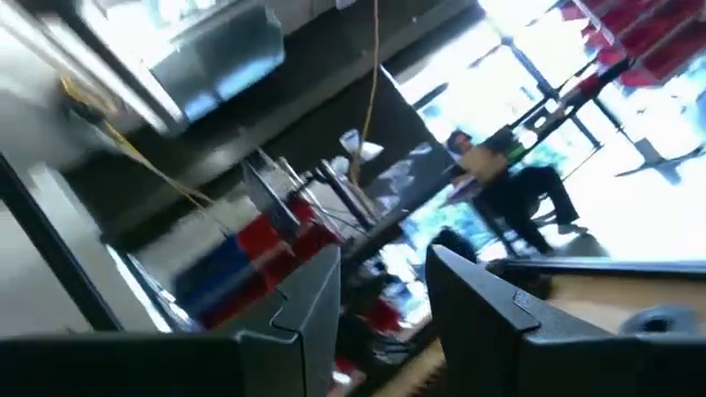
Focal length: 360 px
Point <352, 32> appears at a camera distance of 356 cm.
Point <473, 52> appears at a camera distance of 366 cm.
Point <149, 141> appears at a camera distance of 321 cm.
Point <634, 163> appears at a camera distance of 306 cm.
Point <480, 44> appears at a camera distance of 367 cm.
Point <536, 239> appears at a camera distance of 264 cm.
